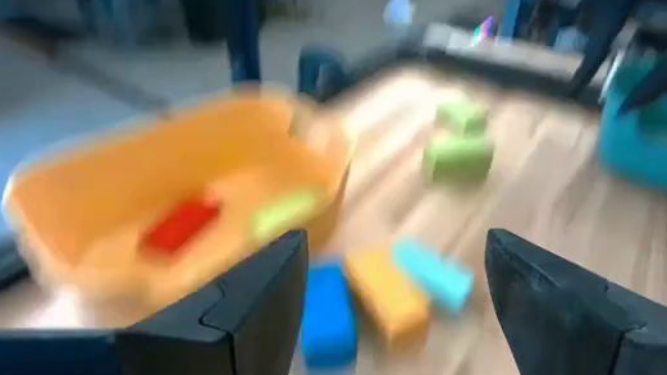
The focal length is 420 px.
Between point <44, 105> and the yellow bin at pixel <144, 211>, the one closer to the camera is the yellow bin at pixel <144, 211>.
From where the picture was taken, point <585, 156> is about 42 cm away.
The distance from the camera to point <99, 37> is 345 cm.
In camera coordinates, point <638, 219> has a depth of 34 cm.
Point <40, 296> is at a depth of 30 cm.
